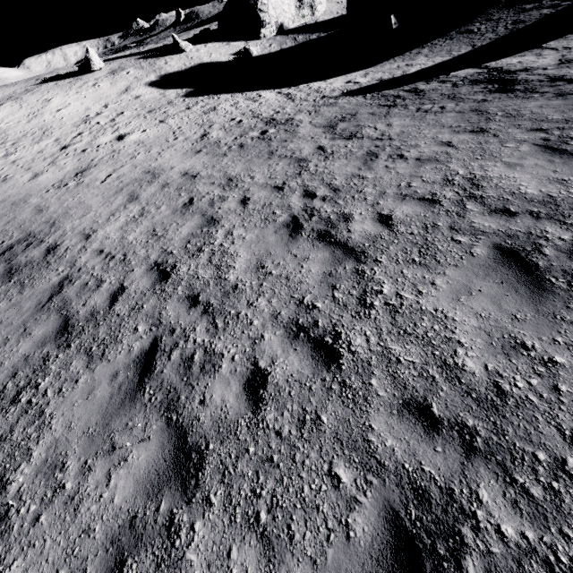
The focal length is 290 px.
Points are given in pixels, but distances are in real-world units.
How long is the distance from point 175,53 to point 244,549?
135ft

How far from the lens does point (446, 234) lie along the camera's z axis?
5051 millimetres

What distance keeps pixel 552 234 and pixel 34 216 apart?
14704mm

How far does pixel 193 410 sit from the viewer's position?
3.78 m

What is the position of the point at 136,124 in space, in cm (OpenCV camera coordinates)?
(-951, -1025, 1817)

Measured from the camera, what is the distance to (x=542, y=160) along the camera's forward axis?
19.7ft

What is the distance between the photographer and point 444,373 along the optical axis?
328 cm

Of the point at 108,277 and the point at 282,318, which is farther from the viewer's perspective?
the point at 108,277

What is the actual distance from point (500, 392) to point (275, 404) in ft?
8.10

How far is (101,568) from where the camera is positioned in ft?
9.23

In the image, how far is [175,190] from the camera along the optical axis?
32.5 ft

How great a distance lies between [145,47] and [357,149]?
44592 mm

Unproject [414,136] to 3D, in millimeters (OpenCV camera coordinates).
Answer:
(4015, -4719, 9016)

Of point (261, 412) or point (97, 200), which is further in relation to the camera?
point (97, 200)

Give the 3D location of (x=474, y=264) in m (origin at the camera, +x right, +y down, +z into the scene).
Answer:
(2.87, -0.34, 4.38)

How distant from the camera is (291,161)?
32.3ft

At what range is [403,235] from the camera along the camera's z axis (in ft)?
17.5

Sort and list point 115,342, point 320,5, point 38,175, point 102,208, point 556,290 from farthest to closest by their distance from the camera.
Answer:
point 320,5
point 38,175
point 102,208
point 115,342
point 556,290

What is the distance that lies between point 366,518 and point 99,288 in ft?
21.6

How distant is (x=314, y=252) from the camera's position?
5637 mm

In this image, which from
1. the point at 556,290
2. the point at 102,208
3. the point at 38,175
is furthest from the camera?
the point at 38,175

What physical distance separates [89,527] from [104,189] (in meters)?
11.6
